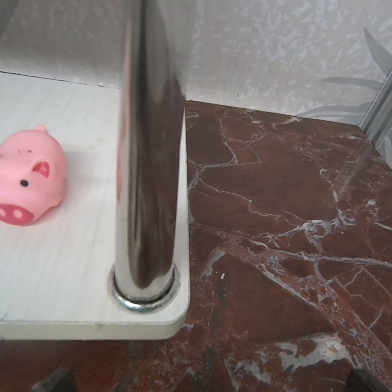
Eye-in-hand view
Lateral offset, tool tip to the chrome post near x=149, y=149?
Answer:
Left 1.2 cm
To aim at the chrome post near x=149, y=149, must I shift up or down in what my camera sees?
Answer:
Up
